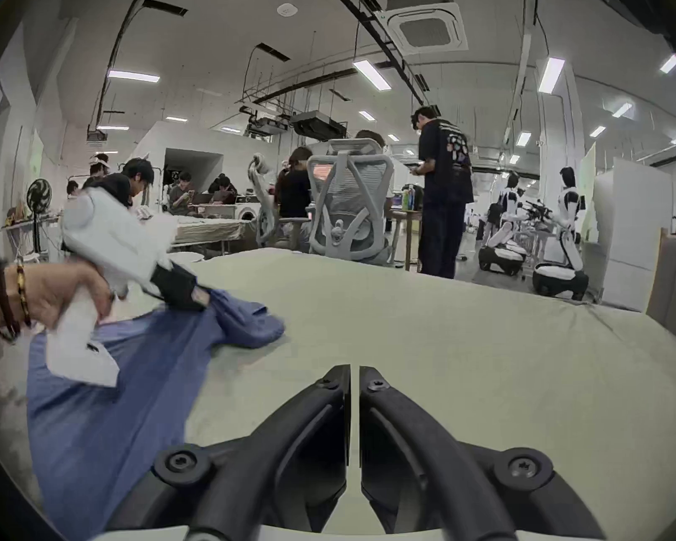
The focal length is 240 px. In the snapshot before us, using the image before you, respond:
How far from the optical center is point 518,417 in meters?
0.22

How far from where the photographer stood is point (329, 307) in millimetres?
597

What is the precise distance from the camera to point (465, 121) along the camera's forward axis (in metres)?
5.78

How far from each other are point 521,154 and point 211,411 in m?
7.97

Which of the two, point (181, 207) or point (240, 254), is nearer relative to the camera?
point (240, 254)

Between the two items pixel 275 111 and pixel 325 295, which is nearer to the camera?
pixel 325 295

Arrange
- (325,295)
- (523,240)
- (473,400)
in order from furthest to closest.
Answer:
(523,240) > (325,295) > (473,400)

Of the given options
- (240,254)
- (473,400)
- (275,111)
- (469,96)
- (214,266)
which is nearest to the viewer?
(473,400)

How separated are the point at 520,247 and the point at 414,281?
137.70 inches

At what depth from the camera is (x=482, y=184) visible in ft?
20.10

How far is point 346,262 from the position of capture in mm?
1113

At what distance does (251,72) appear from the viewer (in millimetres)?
4780

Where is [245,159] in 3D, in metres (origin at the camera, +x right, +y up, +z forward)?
(-2.959, 3.434, 6.631)

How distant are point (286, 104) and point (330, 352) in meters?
8.29

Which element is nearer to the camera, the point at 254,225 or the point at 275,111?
the point at 254,225

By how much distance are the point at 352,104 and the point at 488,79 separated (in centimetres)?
413.3

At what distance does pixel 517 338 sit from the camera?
16.95 inches

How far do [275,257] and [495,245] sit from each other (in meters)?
3.42

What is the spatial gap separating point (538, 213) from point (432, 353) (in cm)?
291.8

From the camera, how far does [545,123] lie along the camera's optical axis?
3327 millimetres

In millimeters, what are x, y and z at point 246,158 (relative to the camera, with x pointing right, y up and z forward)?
(-2944, 3486, 6648)

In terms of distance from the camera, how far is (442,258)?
1.43 metres

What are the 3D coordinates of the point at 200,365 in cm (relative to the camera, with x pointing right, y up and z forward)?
(-21.3, -14.6, 31.3)
